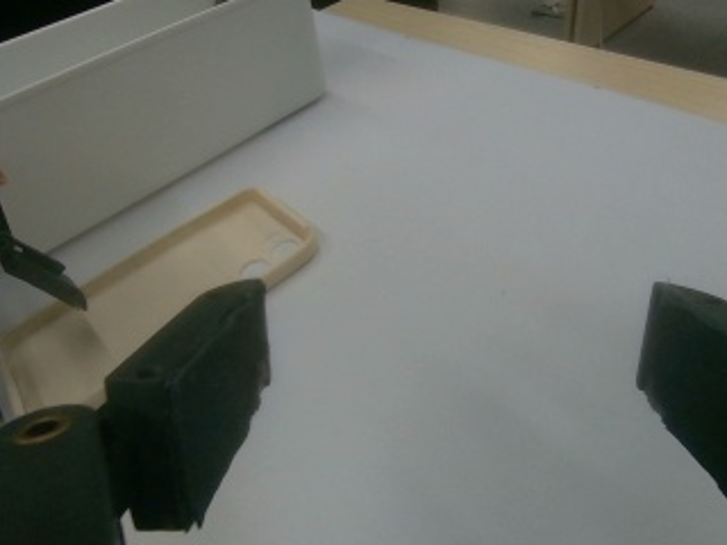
Operator: What's the camera's distance to the surface at <525, 185>?
Robot: 29.2 cm from the camera.
Operator: What's the camera's distance to the surface at <675, 26>?
Robot: 177.8 cm from the camera.
Operator: What's the camera's distance to the surface at <612, 35>?
Robot: 181.1 cm from the camera.
Operator: What's the camera's distance to the surface at <28, 101>?
Robot: 28.5 cm from the camera.
Operator: What's the camera's distance to the surface at <346, 273>?
Robot: 27.2 cm from the camera.
Operator: What's the camera's distance to the surface at <485, 512>?
Robot: 17.7 cm from the camera.
